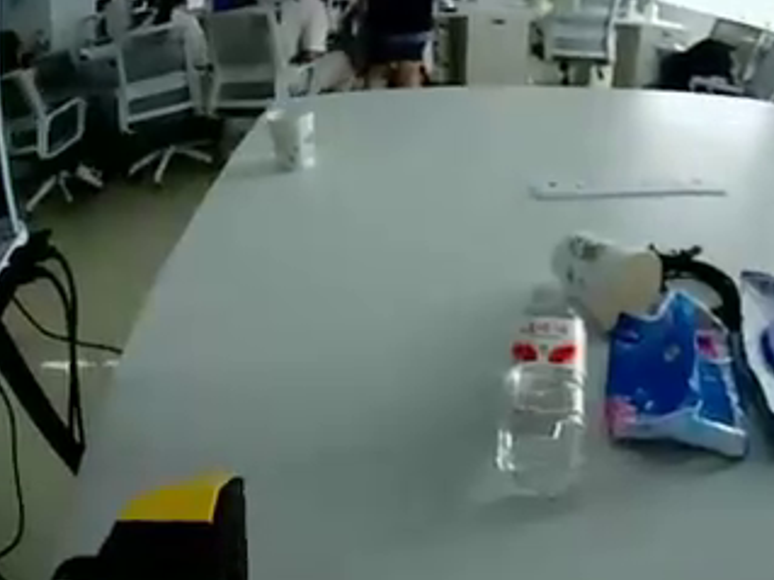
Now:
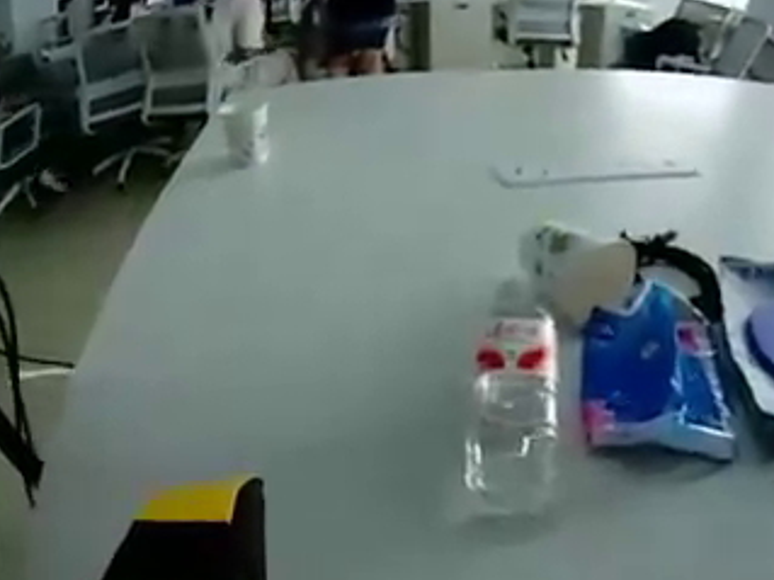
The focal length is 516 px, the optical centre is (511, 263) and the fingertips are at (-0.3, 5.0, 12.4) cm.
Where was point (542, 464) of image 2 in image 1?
[570, 450]
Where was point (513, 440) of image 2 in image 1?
[545, 425]
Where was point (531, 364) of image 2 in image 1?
[561, 359]
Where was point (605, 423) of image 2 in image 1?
[627, 417]
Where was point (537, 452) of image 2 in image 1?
[567, 437]
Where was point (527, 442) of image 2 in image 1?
[559, 427]
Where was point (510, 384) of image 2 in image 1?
[541, 376]
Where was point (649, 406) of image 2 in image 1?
[667, 403]
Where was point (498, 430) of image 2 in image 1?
[530, 417]
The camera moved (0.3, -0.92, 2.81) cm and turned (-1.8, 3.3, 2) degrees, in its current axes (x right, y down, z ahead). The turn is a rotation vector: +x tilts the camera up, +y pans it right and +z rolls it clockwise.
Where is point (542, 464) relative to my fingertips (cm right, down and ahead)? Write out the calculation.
Same point in image 1: (570, 450)
Lens distortion: small
Corrected for the turn = (570, 450) rotated by (1.8, -3.3, -2) degrees = (546, 429)
Shift in y = 429 - 464 = -35 px
Pixels from centre = 429 - 263 = 166 px
Depth = (focal length * move down - pixels from centre * move ahead) / shift = (516 * (-0.92) - 166 * 2.81) / (-35) = (-474.72 - 466.46) / (-35) = -941.18 / (-35) = 26.9 cm
Right of the camera ≈ 1.7 cm
Down from the camera ≈ 11.1 cm
Offset = (right, down, depth) - fingertips = (1.7, 11.1, 26.9) - (-0.3, 5.0, 12.4) = (2.0, 6.1, 14.5) cm
Is that point where the fingertips would close? no
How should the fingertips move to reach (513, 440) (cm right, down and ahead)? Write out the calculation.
Same point in image 1: (545, 425)
Lens distortion: small
Corrected for the turn = (545, 425) rotated by (1.8, -3.3, -2) degrees = (520, 406)
Shift in y = 406 - 440 = -34 px
Pixels from centre = 406 - 263 = 143 px
Depth = (focal length * move down - pixels from centre * move ahead) / shift = (516 * (-0.92) - 143 * 2.81) / (-34) = (-474.72 - 401.83) / (-34) = -876.55 / (-34) = 25.8 cm
Right of the camera ≈ 0.1 cm
Down from the camera ≈ 9.2 cm
Offset = (right, down, depth) - fingertips = (0.1, 9.2, 25.8) - (-0.3, 5.0, 12.4) = (0.4, 4.2, 13.4) cm
Is that point where the fingertips would close? no
